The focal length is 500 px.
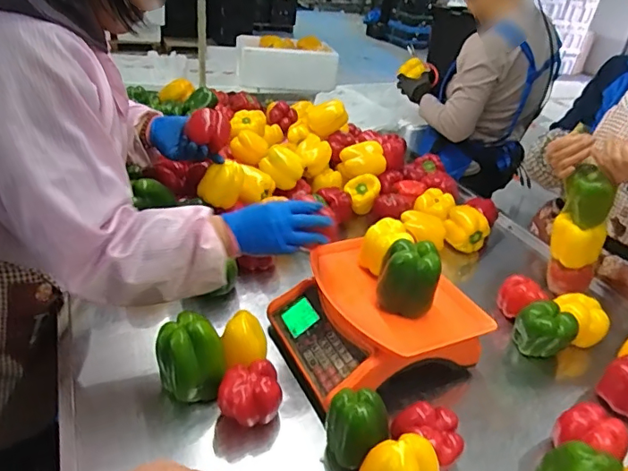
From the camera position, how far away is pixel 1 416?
3.126 ft

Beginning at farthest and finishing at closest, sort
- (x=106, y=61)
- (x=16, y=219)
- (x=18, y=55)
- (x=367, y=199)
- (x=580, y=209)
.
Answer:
(x=367, y=199) → (x=580, y=209) → (x=106, y=61) → (x=16, y=219) → (x=18, y=55)

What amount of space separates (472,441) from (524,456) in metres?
0.07

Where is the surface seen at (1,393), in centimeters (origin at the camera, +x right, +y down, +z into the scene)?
(-58.6, 29.6, 93.2)

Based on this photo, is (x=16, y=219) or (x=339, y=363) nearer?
(x=16, y=219)

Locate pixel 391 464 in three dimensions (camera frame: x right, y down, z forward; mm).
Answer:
(92, 272, 613)

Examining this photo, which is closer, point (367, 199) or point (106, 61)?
point (106, 61)

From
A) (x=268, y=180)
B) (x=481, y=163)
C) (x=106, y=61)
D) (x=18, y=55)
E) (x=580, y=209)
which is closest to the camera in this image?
(x=18, y=55)

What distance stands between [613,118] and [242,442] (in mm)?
1033

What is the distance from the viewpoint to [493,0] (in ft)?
5.29

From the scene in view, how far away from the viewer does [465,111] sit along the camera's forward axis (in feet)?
5.13

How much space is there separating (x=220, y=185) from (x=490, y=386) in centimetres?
64.5

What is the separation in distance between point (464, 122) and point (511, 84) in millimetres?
167

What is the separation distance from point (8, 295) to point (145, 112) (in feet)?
1.46

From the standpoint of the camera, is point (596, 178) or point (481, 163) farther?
point (481, 163)

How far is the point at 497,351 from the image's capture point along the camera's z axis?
99.6 cm

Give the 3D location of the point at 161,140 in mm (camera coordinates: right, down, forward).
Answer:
(-318, -199, 1036)

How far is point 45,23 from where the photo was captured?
0.62 metres

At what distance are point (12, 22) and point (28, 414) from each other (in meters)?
0.74

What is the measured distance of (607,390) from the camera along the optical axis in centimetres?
84.7

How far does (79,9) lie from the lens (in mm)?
692

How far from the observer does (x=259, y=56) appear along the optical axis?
2475mm

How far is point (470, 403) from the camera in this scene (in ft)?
2.84
